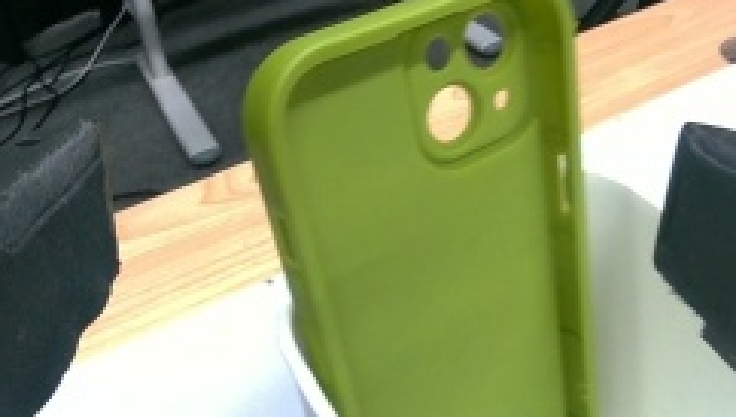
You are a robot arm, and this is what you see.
**Question:** What's the additional depth of the spot at pixel (95, 336) compared with the spot at pixel (573, 129), in m? Number only.
**Answer:** 0.116

**Question:** Checking: how far is the spot at pixel (573, 129) from the spot at pixel (95, 336), in m? Number only.
**Answer:** 0.211

**Question:** Can you measure the spot at pixel (7, 360) to the spot at pixel (333, 117), in m? Number only.
**Answer:** 0.076

**Question:** Tell me the distance from the viewpoint to the spot at pixel (7, 360). I need it in m. Number only.
**Answer:** 0.070

